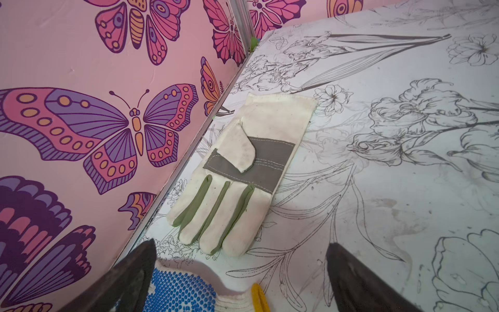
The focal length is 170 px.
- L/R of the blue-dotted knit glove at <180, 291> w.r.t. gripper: left
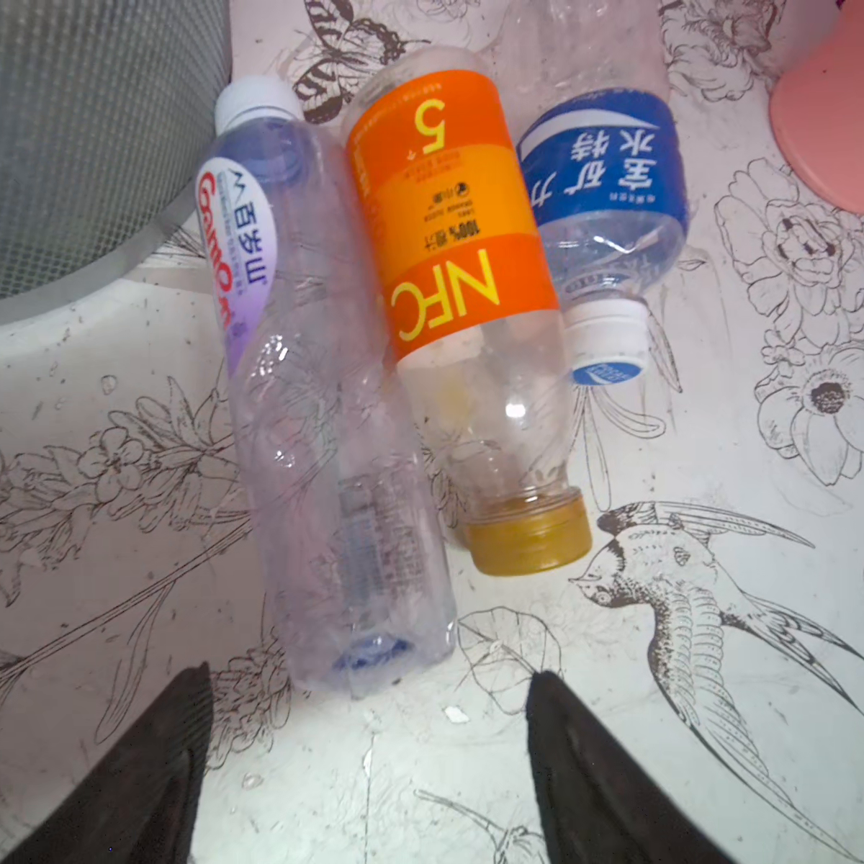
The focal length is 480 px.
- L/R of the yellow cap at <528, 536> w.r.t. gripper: right
